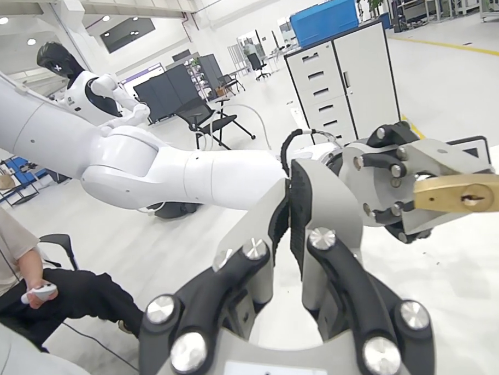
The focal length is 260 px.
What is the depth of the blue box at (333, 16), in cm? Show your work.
Physical size ≈ 39.8 cm
Endpoints: (295, 32), (355, 8)
Apparent size = sqrt((355 - 295)^2 + (32 - 8)^2) = 65 px
Distance = focal length * physical size / apparent size = 260 * 39.8 / 65 = 159.2 cm
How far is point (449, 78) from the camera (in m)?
3.100
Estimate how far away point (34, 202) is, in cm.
468.3
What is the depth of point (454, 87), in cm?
281.9
